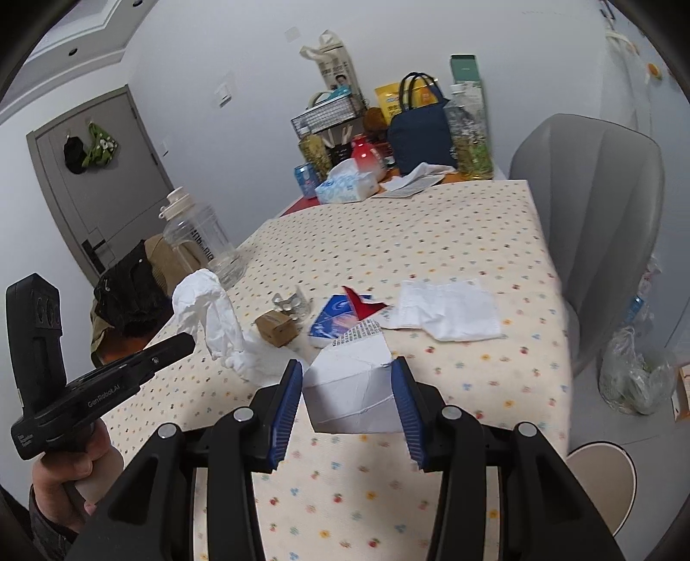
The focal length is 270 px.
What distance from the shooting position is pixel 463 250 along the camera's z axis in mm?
332

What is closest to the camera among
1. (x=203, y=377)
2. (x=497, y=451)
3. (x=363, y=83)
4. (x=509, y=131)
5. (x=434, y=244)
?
(x=497, y=451)

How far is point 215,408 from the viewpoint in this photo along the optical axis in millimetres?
264

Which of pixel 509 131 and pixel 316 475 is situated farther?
pixel 509 131

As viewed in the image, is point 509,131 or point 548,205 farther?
point 509,131

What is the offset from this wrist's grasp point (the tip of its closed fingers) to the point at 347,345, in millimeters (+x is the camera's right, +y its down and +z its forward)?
(0, -11, 9)

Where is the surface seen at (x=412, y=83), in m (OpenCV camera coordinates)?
(0.195, -0.611, 0.564)

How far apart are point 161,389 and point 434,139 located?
77.1 centimetres

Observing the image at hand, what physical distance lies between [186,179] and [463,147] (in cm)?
168.0

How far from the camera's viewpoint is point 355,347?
0.136 m

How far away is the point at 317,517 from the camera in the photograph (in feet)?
0.478

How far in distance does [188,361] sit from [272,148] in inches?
42.71

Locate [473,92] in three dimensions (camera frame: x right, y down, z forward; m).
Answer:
(0.417, -0.659, 0.595)

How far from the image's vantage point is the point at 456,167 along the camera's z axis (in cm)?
57.4

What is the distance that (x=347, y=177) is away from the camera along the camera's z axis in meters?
0.595

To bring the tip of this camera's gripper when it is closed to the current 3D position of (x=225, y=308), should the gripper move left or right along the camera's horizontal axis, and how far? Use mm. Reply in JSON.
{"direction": "left", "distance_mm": 88}

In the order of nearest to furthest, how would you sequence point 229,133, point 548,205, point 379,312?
1. point 379,312
2. point 548,205
3. point 229,133

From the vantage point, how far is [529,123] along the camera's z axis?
61.8cm

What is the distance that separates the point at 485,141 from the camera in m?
0.454

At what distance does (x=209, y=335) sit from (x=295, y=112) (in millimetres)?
1102

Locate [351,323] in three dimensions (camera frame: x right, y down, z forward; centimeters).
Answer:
(0.6, 2.8, 26.9)

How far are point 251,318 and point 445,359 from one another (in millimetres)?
283

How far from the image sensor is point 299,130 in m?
0.850

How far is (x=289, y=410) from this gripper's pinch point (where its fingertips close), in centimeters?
4.6

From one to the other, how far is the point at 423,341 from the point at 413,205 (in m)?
0.341

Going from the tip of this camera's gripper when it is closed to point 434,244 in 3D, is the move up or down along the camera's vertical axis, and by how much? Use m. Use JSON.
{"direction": "up", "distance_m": 0.112}

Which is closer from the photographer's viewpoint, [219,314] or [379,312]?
[219,314]
